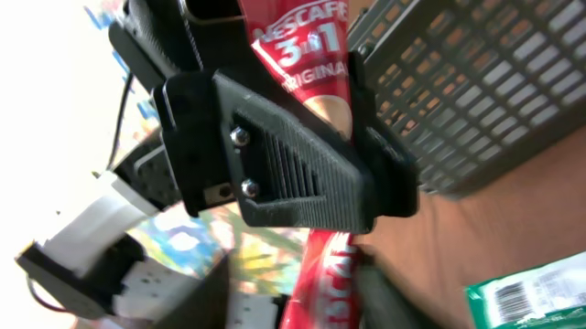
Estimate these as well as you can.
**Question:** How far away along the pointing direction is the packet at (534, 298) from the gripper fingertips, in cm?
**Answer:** 13.8 cm

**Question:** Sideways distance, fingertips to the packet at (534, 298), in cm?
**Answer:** 23.8 cm to the right

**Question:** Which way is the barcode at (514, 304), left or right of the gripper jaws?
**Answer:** Right

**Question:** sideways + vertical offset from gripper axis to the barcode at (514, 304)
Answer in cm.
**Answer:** 22.8 cm to the right and 18.6 cm down

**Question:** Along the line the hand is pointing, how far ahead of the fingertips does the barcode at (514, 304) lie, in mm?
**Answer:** 144 mm

